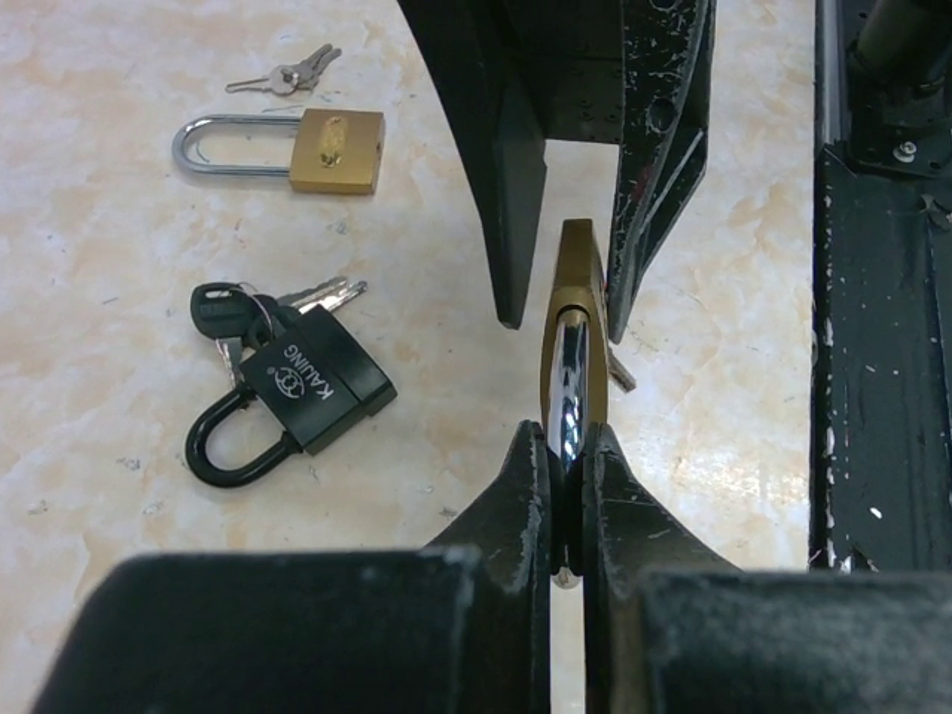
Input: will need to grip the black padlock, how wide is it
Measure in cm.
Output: about 5.3cm
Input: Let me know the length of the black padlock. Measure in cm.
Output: about 8.8cm
